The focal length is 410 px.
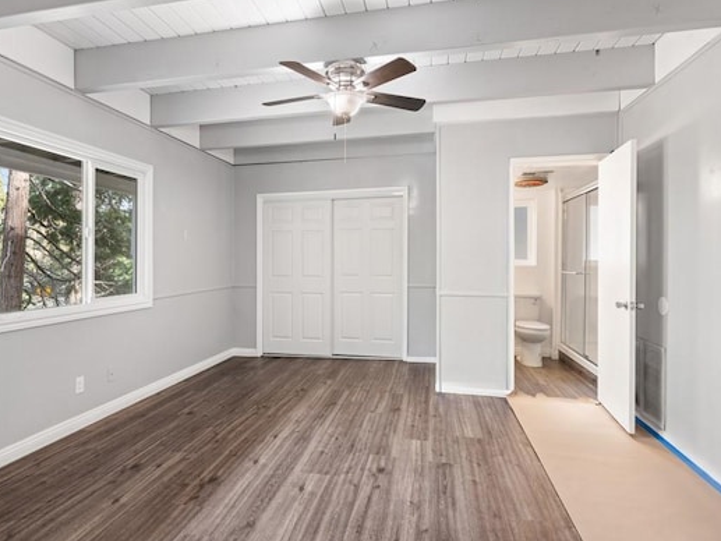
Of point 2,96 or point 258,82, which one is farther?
point 258,82

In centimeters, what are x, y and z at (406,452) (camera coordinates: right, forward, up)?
(29, 260, -117)

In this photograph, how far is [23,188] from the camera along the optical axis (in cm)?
258

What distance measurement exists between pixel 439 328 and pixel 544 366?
1.80m

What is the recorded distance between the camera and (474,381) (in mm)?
3783

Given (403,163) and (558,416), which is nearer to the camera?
(558,416)

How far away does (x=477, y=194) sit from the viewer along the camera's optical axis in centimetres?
372

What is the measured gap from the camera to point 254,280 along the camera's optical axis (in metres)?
5.22

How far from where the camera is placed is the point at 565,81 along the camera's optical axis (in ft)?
9.85

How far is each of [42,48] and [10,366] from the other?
6.70 feet

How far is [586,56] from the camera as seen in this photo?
9.69 feet

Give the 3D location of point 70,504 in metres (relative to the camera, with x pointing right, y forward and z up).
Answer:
(-1.46, 1.98, -1.18)

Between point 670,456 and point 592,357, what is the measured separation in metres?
1.77

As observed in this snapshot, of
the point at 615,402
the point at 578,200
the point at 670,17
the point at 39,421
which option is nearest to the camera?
the point at 670,17

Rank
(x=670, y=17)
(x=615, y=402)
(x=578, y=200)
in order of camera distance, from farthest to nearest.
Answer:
(x=578, y=200) → (x=615, y=402) → (x=670, y=17)

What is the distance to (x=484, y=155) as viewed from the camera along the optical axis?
12.1 feet

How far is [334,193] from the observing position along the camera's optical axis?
5.02 meters

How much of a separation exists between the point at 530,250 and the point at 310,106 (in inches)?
136

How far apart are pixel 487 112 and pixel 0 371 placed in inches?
158

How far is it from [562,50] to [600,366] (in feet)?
8.10

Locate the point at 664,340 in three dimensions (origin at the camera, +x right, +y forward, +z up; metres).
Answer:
(2.07, 2.84, -0.48)

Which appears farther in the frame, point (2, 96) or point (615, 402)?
point (615, 402)

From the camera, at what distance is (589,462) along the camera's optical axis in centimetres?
251
